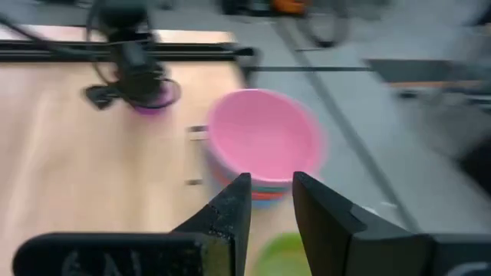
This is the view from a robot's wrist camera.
Is the pink bowl near (265, 139) down or up from the green bowl near (281, 261), going by the image?

up

Hey, if I nudge the gripper 9 inches forward, are the fingertips going to end up past the green bowl near (281, 261)? Answer yes or no.

yes

Is 20 inches forward too far, in the sense that the gripper's fingertips would go past the pink bowl near (265, 139)? Answer yes or no.

yes

Would a rightward motion of the gripper carry it toward the green bowl near (281, 261)? Answer yes or no.

yes

